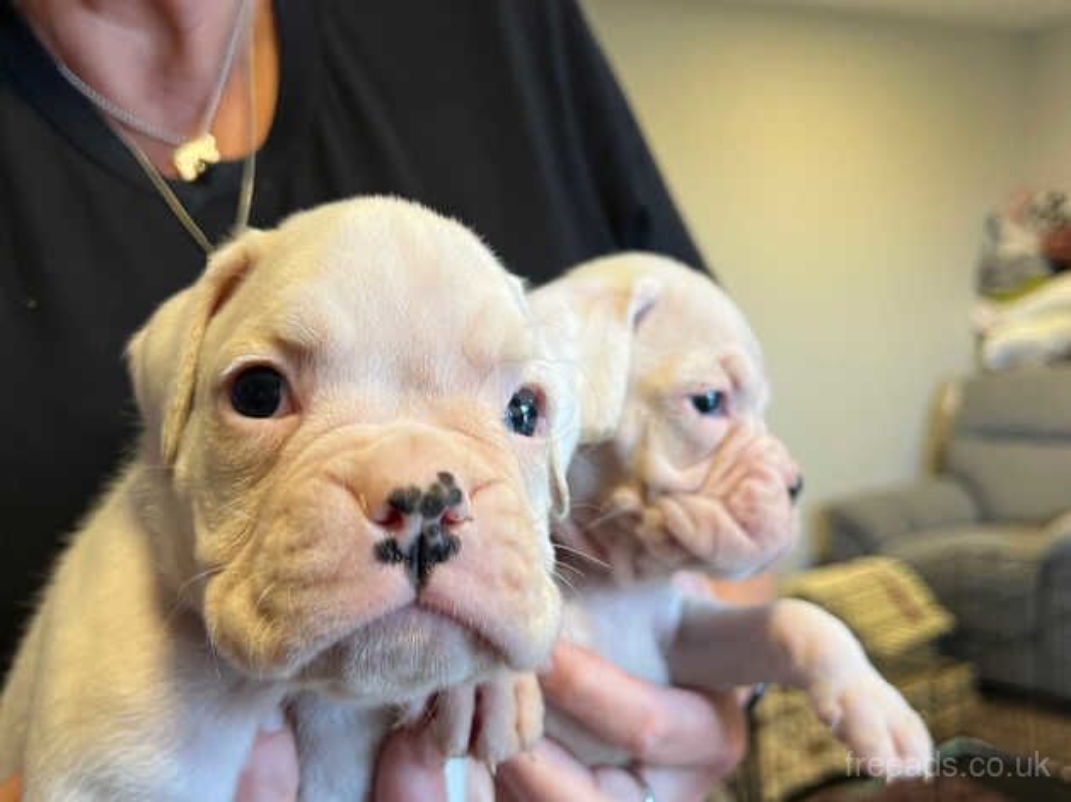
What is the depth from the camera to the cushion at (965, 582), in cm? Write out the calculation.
Opposite edges: (881, 551), (1041, 578)
Physical size parallel to the image plane ≈ 23.3 cm
Size in pixels = √((1041 - 881)² + (578 - 551)²) = 162 px
Focal length ≈ 850 px
Depth = focal length · physical size / size in pixels = 850 · 23.3 / 162 = 122.3 cm
